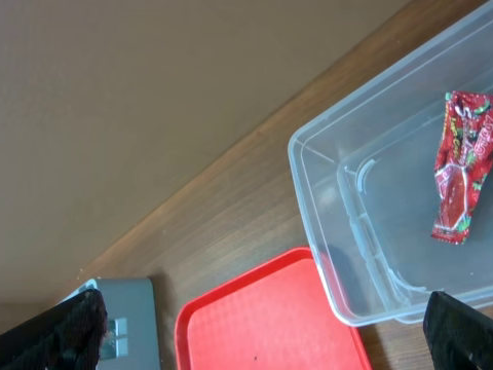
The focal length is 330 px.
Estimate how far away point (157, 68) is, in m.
0.387
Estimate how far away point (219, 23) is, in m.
0.357
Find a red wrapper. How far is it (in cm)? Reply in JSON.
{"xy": [477, 111], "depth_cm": 29.6}
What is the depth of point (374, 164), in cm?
37.4
